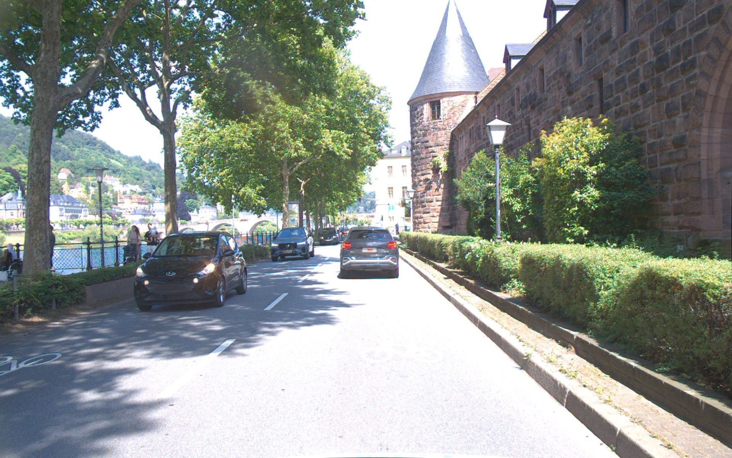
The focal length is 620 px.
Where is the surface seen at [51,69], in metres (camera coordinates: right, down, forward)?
(-7.95, -3.68, 15.28)

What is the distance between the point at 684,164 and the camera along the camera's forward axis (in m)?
15.8

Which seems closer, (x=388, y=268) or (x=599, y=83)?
(x=388, y=268)

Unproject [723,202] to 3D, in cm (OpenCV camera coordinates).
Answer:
(839, -51, 1471)

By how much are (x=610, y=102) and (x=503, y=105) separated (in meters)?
14.4

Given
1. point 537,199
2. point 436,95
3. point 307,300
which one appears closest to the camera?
point 307,300

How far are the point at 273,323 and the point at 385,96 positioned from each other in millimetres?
46467

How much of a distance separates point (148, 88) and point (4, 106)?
5.66 meters

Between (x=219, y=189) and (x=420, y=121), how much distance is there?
18.5m

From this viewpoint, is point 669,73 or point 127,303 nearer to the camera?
point 127,303

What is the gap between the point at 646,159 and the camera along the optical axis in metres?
17.8

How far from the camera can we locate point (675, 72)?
52.8 feet

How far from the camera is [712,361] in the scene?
14.9 ft

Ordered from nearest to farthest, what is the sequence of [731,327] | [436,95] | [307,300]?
[731,327], [307,300], [436,95]

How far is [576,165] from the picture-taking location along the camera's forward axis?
57.1 ft

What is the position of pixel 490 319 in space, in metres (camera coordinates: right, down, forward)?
(1.78, 1.33, 9.19)

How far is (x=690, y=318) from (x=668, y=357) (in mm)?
589

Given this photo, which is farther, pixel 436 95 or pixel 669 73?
pixel 436 95

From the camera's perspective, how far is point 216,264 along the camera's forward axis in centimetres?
1269

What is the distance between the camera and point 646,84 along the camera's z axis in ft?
58.0

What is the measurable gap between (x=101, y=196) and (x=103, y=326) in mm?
13467

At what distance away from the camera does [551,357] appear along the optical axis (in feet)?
20.8

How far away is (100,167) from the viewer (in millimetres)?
22516
